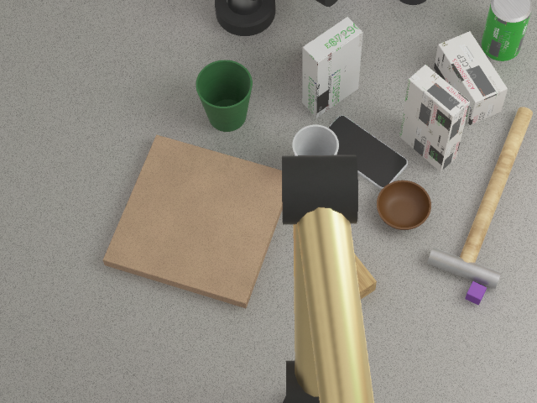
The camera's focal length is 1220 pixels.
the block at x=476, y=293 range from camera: 1.8 m
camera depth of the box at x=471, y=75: 1.9 m
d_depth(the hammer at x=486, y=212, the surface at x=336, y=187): 0.6 m
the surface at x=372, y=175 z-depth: 1.9 m
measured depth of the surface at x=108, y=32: 2.1 m
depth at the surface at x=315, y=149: 1.9 m
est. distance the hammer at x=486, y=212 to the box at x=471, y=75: 0.2 m
